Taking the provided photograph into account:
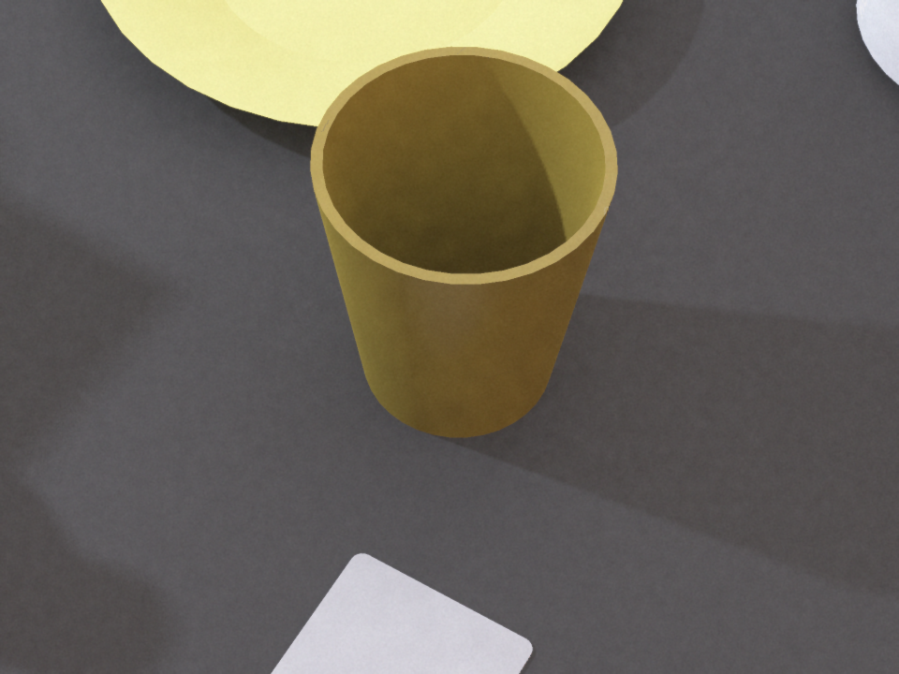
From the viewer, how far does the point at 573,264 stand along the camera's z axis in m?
0.51

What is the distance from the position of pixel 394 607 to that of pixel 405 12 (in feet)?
0.68

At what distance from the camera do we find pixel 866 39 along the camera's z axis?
64.6 cm

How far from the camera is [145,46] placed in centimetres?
62.8

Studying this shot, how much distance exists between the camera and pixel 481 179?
56.6cm

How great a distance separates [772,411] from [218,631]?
6.45 inches

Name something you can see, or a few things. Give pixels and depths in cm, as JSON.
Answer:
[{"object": "cup", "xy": [462, 205], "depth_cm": 57.4}]

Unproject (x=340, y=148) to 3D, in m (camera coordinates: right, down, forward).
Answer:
(-0.028, -0.048, 0.530)

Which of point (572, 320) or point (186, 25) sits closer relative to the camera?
point (572, 320)

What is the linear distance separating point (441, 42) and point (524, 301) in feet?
0.54

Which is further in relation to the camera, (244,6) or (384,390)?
(244,6)

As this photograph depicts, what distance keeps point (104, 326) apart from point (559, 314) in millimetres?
139

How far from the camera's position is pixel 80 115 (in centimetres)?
63.5

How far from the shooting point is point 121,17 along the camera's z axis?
63.4 centimetres

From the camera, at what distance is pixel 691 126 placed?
2.086 feet

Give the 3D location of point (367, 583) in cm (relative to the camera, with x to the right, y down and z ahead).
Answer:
(-2.1, 6.4, 54.4)

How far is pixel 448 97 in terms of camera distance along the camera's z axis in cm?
54.5

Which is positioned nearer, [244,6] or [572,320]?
[572,320]
